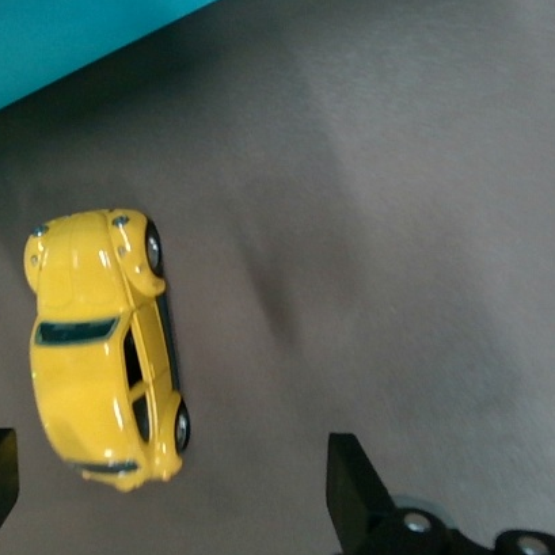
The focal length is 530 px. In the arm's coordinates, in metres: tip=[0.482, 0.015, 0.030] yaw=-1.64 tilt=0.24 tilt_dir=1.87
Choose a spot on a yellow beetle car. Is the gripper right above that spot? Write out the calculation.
Yellow beetle car: at (103, 346)
Going straight down, the gripper lands at: (173, 462)
Offset right in the image: about -0.017 m
Offset up in the image: about 0.040 m
Image right, in the arm's axes = (cos(yaw), sin(yaw)) = (cos(-1.64), sin(-1.64)) = (-0.069, -0.998)
Image up, in the arm's axes = (-sin(yaw), cos(yaw)) = (0.998, -0.069)
Move = offset right * image right + offset up * image up = -0.017 * (-0.069, -0.998) + 0.040 * (0.998, -0.069) = (0.041, 0.014) m
Goal = tip + move = (0.482, 0.015) + (0.041, 0.014) = (0.523, 0.029) m
Distance to move = sqrt(0.041^2 + 0.014^2) = 0.043 m
Lined up (within 0.02 m)? 0.043 >= 0.02, so no
